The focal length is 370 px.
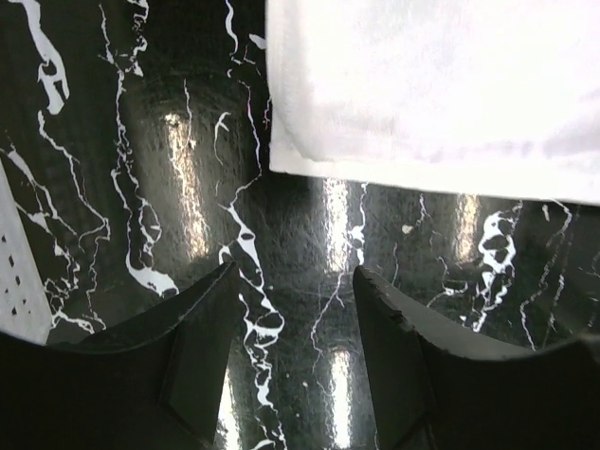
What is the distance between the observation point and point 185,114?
0.635ft

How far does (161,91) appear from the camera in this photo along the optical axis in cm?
18.9

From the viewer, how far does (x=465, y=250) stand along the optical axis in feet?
0.774

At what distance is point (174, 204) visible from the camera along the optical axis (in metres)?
0.210

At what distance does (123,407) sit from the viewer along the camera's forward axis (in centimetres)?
6.0

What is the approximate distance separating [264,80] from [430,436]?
0.173 metres

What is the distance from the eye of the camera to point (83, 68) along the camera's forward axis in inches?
7.17

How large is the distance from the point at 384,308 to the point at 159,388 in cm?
6.1

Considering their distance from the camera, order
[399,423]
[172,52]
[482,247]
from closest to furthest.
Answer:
[399,423] → [172,52] → [482,247]

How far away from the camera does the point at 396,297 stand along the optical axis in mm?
109

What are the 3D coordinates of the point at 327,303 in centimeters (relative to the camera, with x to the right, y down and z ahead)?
(1.8, 5.1, 24.1)

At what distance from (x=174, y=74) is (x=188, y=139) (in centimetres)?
3.3

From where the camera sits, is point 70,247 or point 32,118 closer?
point 32,118

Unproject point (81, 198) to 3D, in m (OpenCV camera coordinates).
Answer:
(-0.121, -0.015, 0.204)

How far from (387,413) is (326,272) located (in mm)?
136

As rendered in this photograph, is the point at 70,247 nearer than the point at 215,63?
No

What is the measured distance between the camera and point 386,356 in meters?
0.102

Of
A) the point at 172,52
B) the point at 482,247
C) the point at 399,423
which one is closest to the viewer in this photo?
the point at 399,423

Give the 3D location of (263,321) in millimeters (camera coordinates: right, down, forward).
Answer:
(-24, 63, 242)

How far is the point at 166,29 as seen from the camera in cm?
17.9

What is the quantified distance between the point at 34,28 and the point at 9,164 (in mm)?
70

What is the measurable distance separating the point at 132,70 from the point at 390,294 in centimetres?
16.5

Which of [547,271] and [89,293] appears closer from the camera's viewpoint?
[89,293]
